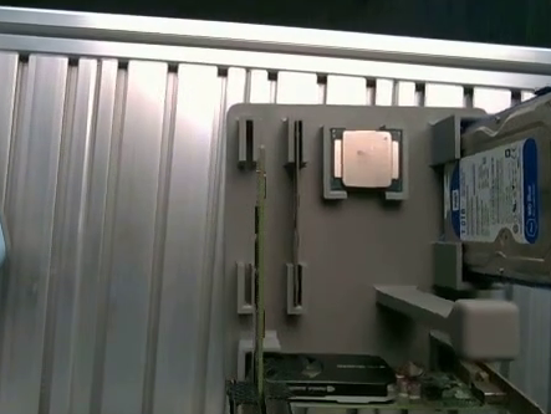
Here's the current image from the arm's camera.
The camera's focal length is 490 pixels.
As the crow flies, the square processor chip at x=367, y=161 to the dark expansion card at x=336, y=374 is 15.7 centimetres.
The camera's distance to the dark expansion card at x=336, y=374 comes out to 31.4 centimetres.
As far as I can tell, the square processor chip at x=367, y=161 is 37.5 centimetres from the camera.
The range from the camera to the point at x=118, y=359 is 36.5 centimetres.
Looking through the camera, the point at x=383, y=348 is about 38.2 centimetres away.
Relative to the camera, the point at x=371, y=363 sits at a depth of 33.6 centimetres.
